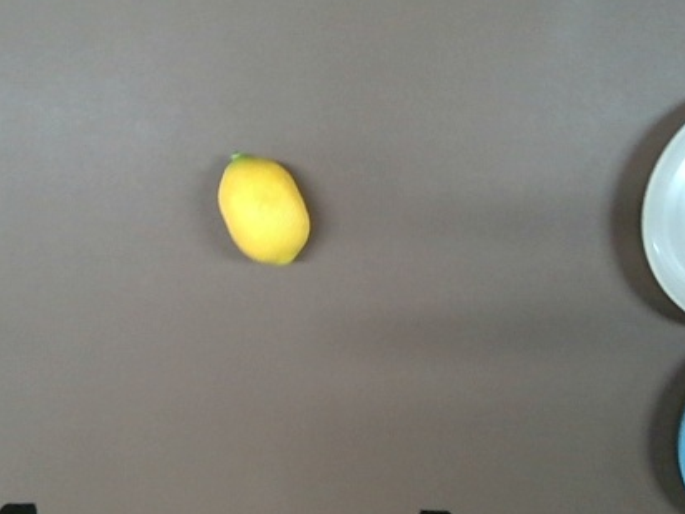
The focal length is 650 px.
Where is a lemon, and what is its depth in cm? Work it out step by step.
Pixel: (261, 207)
Endpoints: (235, 153), (289, 262)
Apparent span = √((289 − 235)² + (262 − 153)²) = 122 px
True span ≈ 9.5 cm
Distance = focal length × true span / apparent span = 650 × 9.5 / 122 = 50.6 cm
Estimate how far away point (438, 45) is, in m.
0.499
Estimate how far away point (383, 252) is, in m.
0.533
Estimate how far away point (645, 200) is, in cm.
49.9
